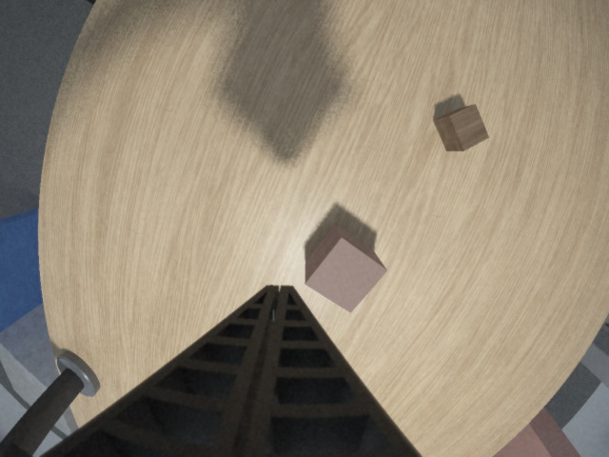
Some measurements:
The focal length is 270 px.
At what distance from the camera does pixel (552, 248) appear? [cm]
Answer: 23.6 cm.
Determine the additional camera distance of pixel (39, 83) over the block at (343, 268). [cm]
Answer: 65.7 cm.
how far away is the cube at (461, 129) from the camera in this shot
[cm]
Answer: 18.0 cm.
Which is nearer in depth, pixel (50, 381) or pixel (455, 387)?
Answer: Pixel (455, 387).
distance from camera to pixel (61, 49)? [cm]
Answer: 81.1 cm.
